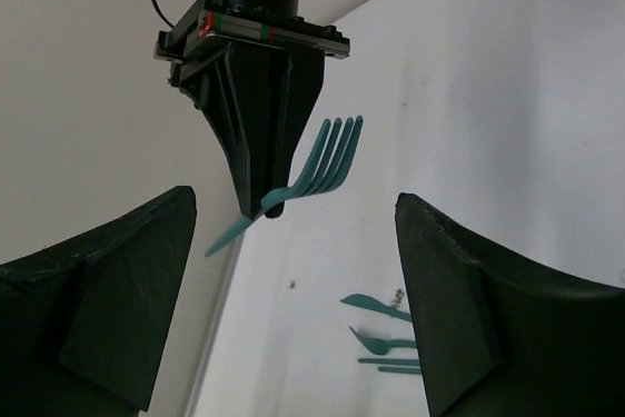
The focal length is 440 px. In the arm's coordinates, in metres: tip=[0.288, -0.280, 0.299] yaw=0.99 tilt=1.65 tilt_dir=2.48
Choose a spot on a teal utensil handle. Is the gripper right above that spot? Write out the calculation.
Teal utensil handle: pixel (406, 371)
Where the gripper would land: (602, 394)
Offset right in the picture ≈ -0.147 m
Offset up in the picture ≈ 0.048 m
Picture right, in the arm's axes = (cos(yaw), sin(yaw)) = (cos(0.99), sin(0.99)) = (0.549, 0.836)
Picture up, in the arm's axes = (-sin(yaw), cos(yaw)) = (-0.836, 0.549)
Move = offset right × picture right + offset up × picture up = -0.147 × (0.549, 0.836) + 0.048 × (-0.836, 0.549) = (-0.121, -0.097) m
Target = tip + move = (0.288, -0.280) + (-0.121, -0.097) = (0.167, -0.377) m
Length of the move = √((-0.121)² + (-0.097)²) = 0.155 m
Lined up (within 0.02 m)? 0.155 ≥ 0.02, so no
